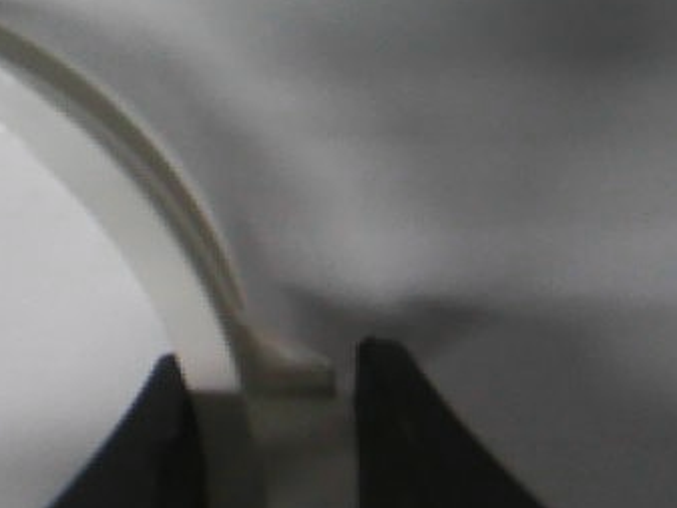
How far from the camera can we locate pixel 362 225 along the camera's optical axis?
133mm

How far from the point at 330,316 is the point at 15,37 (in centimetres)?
5.5

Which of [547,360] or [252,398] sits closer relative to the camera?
[252,398]

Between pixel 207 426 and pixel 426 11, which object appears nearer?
pixel 207 426

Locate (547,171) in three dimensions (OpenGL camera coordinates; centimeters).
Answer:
(2.7, 1.1, -13.2)

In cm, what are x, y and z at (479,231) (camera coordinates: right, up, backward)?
(1.9, 0.3, -13.3)

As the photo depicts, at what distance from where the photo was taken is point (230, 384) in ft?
0.352

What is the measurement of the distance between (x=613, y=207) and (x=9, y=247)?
0.267 feet

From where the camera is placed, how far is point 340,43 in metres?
0.128

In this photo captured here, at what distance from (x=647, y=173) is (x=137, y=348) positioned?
7.2 cm

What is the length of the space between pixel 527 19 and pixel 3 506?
9.9 centimetres

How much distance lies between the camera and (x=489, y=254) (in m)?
0.134

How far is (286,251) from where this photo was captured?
0.438 feet

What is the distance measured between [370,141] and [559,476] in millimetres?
52

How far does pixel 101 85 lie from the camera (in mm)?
128

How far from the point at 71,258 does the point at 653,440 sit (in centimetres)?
8.2

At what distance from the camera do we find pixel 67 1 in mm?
127

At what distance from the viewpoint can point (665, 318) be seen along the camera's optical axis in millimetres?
136

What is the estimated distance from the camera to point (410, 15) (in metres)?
0.127

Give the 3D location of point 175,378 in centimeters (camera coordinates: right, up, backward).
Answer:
(-1.7, -1.3, -10.5)
